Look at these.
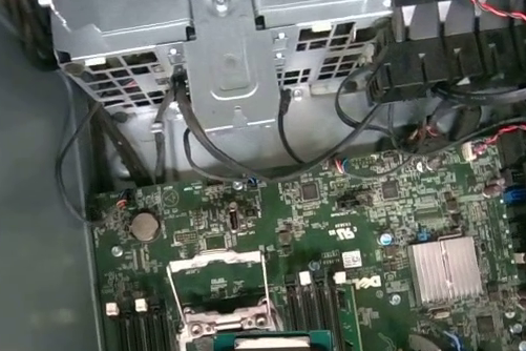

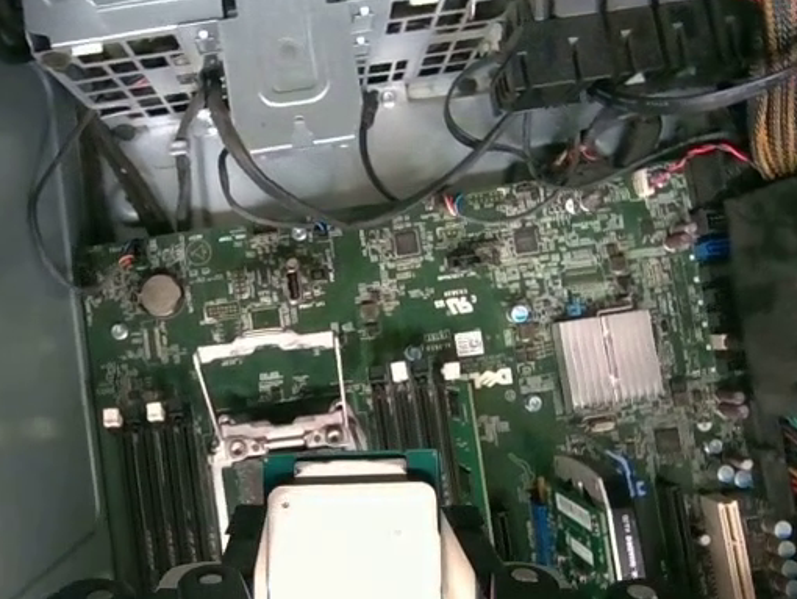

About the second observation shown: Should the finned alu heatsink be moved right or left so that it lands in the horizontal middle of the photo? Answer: left
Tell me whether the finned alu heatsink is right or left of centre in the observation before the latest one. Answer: right
